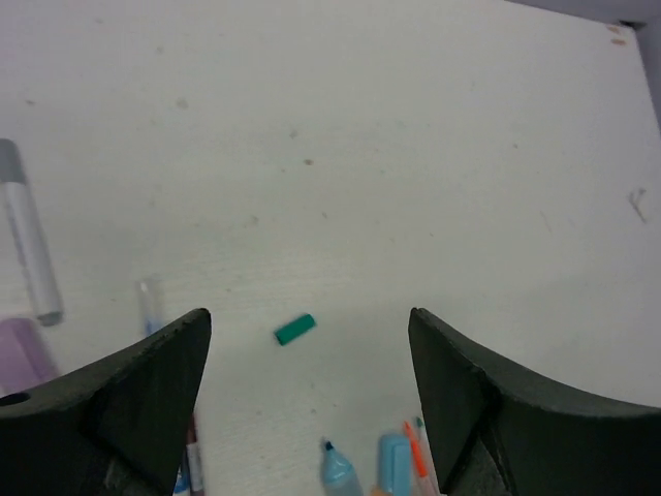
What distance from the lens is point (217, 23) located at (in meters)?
0.330

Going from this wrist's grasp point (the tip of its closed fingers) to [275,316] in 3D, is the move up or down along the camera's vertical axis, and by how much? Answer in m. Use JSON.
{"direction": "down", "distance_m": 0.026}

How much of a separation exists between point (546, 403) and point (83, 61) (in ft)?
1.141

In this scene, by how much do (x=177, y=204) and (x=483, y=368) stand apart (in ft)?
0.852

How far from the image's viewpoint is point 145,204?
0.936ft

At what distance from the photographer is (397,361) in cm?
34.1

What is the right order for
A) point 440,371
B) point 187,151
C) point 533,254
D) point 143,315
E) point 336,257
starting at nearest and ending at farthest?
1. point 440,371
2. point 143,315
3. point 187,151
4. point 336,257
5. point 533,254

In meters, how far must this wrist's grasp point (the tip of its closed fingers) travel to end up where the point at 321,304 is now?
0.176

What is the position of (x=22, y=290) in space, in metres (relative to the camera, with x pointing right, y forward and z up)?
(-0.197, 0.249, -0.025)

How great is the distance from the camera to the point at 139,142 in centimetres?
29.1

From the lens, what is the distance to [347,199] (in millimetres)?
349

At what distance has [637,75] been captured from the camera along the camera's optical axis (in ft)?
1.860

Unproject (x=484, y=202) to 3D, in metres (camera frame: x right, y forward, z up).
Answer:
(0.152, 0.411, 0.050)

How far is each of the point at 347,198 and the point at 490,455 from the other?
28.5cm

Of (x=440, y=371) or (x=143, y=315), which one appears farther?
(x=143, y=315)

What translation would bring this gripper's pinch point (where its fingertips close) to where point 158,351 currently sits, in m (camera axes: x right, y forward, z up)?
(-0.038, -0.046, -0.001)

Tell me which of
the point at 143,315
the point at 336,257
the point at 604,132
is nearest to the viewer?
the point at 143,315

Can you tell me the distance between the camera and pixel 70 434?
0.220 ft

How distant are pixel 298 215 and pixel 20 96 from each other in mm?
205

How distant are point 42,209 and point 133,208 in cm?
5.4

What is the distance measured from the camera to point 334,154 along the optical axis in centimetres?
35.2

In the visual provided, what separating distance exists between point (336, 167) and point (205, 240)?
5.03 inches

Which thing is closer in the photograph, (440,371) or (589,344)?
(440,371)

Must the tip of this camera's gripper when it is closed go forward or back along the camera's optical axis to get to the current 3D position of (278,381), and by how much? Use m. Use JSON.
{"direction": "forward", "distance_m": 0.152}

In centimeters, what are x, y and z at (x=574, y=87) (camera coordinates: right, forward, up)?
(30.2, 50.6, 20.8)

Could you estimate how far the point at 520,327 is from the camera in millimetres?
401

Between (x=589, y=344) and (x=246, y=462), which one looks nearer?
(x=246, y=462)
